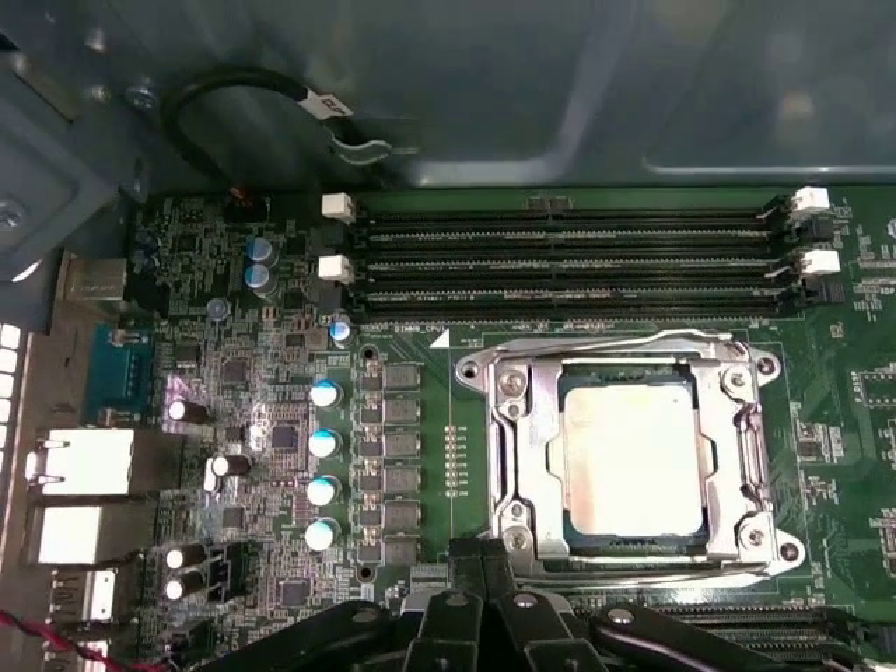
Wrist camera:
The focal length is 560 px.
object width the cpu (millimeters)	40
the socket depth value (millimeters)	165
